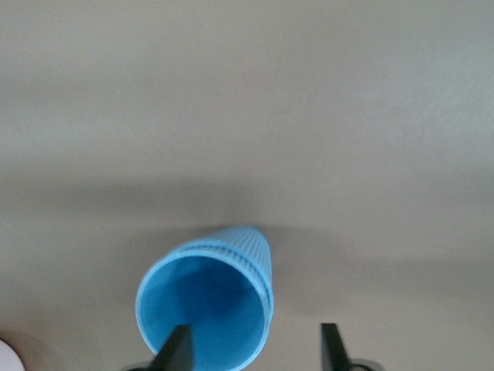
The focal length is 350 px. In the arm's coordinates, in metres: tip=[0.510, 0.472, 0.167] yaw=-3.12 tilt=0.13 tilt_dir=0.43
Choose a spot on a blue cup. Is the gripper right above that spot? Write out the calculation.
Blue cup: at (209, 285)
Where the gripper would land: (271, 292)
Gap right in the image ≈ -0.069 m
Gap up in the image ≈ -0.030 m (measured in the arm's xy plane; from this camera angle, the point appears above the landing spot)
Image right, in the arm's axes = (cos(yaw), sin(yaw)) = (cos(-3.12), sin(-3.12)) = (-1.000, -0.022)
Image up, in the arm's axes = (-sin(yaw), cos(yaw)) = (0.022, -1.000)
Move = gap right * image right + gap up * image up = -0.069 * (-1.000, -0.022) + (-0.030) * (0.022, -1.000) = (0.068, 0.032) m
New position = tip + move = (0.510, 0.472) + (0.068, 0.032) = (0.578, 0.504) m
Distance to move = sqrt(0.068^2 + 0.032^2) = 0.075 m
Lined up (within 0.02 m)? 0.075 >= 0.02, so no
